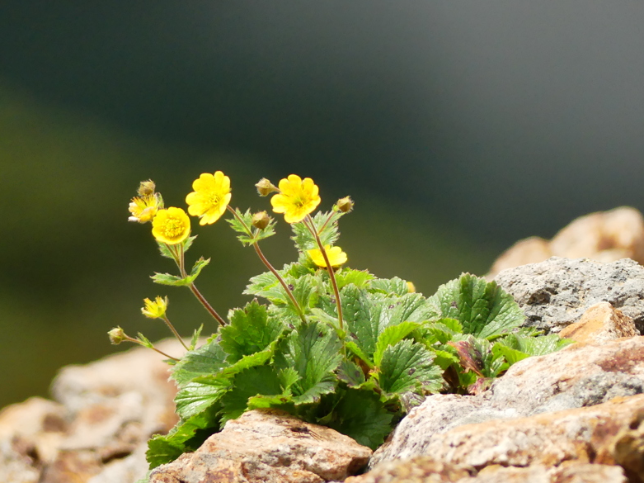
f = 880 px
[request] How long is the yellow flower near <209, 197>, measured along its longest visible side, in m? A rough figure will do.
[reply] 0.02
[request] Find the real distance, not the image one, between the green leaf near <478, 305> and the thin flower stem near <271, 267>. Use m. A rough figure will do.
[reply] 0.11
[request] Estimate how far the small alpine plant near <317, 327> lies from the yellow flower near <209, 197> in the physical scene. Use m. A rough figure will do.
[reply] 0.06
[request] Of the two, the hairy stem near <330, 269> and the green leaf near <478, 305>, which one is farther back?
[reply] green leaf
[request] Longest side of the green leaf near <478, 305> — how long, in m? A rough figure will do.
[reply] 0.04
